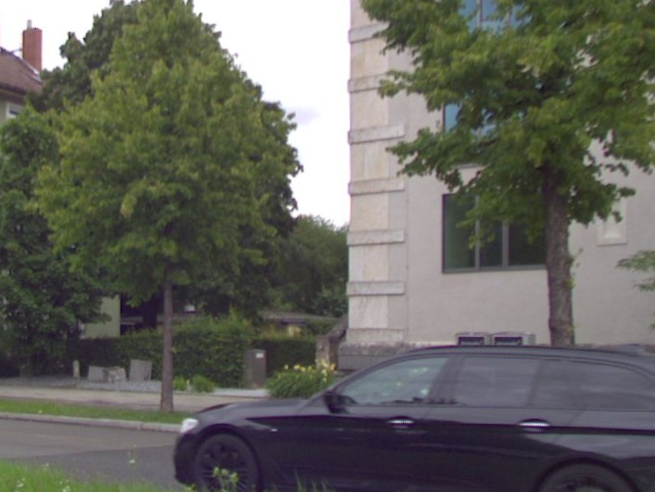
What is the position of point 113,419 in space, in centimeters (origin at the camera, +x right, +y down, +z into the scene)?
(-456, 360, 2022)

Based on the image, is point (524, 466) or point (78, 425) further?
point (78, 425)

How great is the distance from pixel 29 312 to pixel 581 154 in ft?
58.7

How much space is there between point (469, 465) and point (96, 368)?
26.1 m

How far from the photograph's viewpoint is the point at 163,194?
18343mm

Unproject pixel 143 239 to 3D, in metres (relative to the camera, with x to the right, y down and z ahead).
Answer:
(-3.65, -0.15, 19.07)

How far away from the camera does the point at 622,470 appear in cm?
694

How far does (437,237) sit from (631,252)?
496 cm

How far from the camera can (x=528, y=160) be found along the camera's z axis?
49.1 feet

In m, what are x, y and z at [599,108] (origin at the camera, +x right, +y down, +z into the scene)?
(3.90, -1.95, 15.84)

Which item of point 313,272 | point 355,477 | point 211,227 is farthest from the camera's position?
point 313,272

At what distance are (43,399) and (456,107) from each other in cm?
1586

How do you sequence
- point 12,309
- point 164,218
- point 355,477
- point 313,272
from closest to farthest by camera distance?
point 355,477
point 164,218
point 12,309
point 313,272

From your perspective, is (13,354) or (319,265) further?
(319,265)

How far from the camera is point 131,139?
765 inches

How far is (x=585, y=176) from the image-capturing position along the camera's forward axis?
52.6 ft

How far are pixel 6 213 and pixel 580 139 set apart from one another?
19.2 meters

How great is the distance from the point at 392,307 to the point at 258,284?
7.38m

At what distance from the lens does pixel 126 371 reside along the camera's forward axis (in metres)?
31.1

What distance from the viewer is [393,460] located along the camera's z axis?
757cm

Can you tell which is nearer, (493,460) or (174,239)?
(493,460)

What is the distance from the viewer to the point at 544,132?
15.2 metres

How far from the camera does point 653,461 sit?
270 inches
